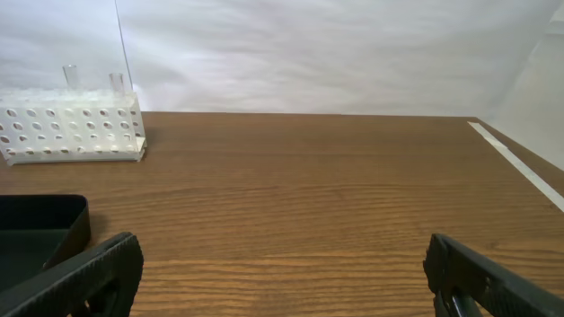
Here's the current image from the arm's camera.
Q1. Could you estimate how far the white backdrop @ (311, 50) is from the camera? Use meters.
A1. Around 0.574m

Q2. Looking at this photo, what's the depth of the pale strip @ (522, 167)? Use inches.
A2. Around 20.2in

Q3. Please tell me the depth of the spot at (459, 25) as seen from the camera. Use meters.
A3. Around 0.578m

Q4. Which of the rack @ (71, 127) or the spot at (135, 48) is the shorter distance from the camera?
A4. The rack @ (71, 127)

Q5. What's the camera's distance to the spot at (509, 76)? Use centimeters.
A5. Around 65.2cm

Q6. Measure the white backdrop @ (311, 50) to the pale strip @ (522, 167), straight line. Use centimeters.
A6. Around 43.8cm

